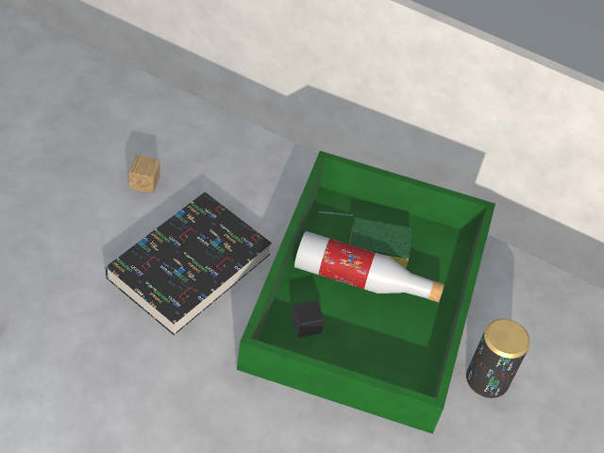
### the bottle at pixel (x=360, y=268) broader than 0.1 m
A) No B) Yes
A) No

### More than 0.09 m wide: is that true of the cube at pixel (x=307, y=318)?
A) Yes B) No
B) No

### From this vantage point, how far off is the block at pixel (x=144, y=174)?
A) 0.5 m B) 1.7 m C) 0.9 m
B) 1.7 m

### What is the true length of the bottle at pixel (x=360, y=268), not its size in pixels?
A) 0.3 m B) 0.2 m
B) 0.2 m

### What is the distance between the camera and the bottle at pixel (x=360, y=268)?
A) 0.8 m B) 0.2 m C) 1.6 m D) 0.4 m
C) 1.6 m

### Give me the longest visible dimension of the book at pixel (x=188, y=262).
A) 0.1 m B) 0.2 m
B) 0.2 m

